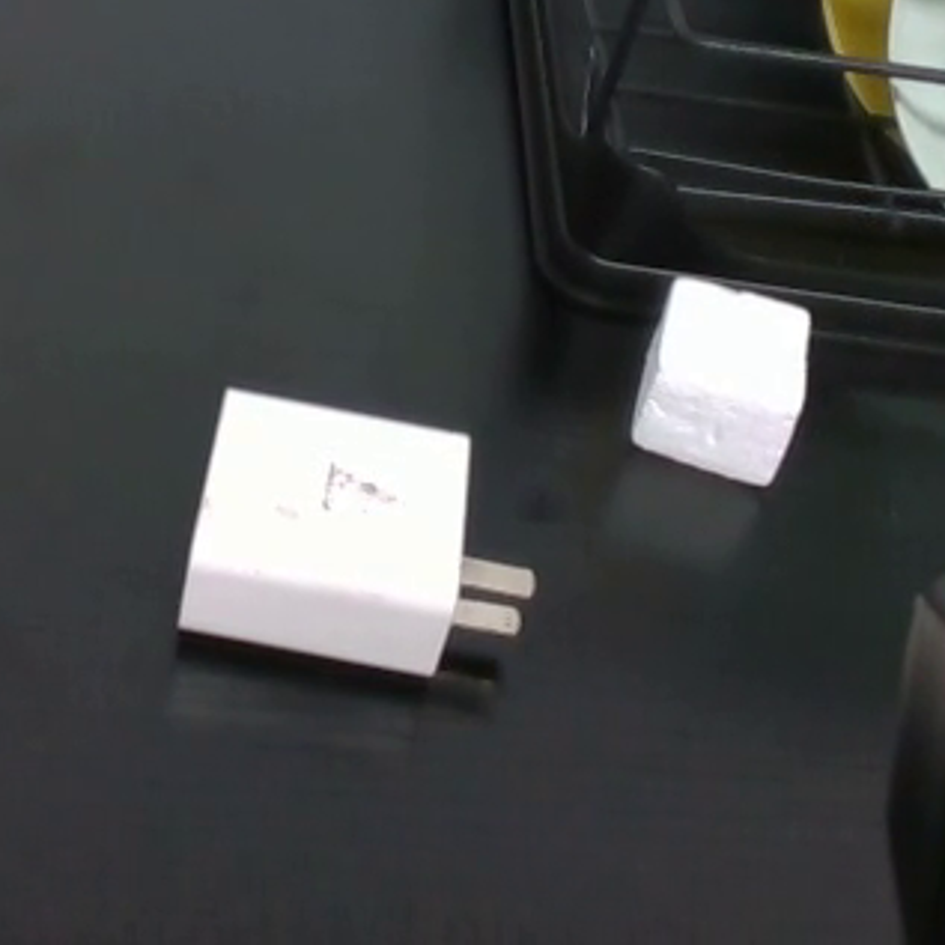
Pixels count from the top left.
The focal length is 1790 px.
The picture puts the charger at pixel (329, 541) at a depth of thirty-six centimetres.
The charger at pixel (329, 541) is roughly seven centimetres across.
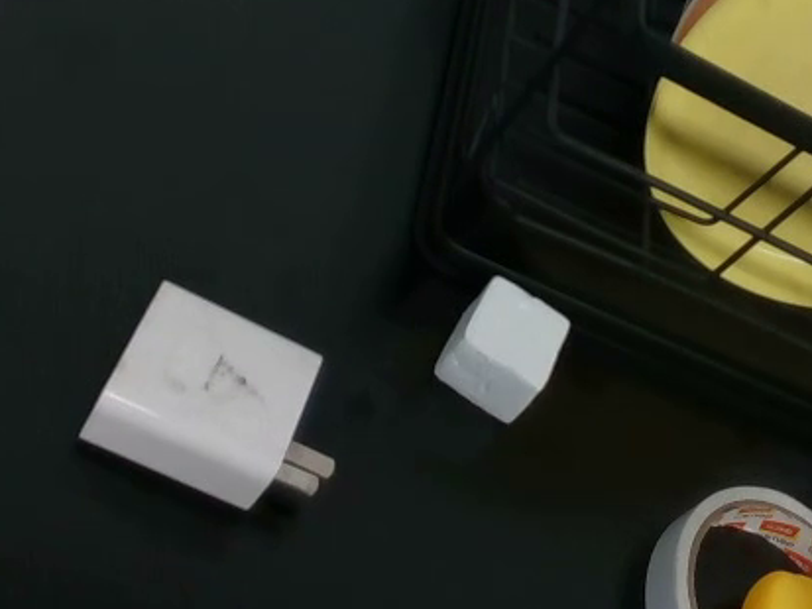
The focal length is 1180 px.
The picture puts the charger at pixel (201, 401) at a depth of thirty-five centimetres.
